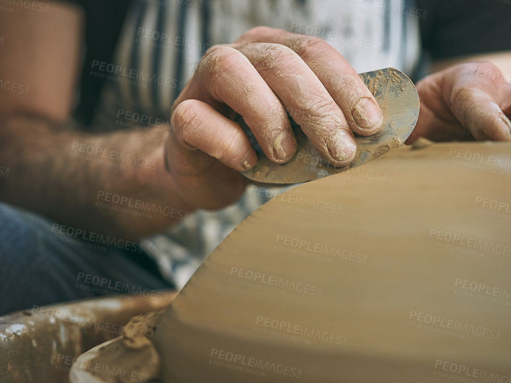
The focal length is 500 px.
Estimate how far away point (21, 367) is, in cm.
29.8
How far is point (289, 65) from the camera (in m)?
0.256
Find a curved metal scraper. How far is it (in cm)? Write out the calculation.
Position in the image: (368, 146)
Edge pixels: (254, 179), (416, 97)
Size in the image = √((416 − 254)² + (179 − 97)²) = 182 px
True size ≈ 9.3 cm
Distance = focal length × true size ÷ size in the image = 500 × 9.3 ÷ 182 = 25.5 cm
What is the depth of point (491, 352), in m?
0.215
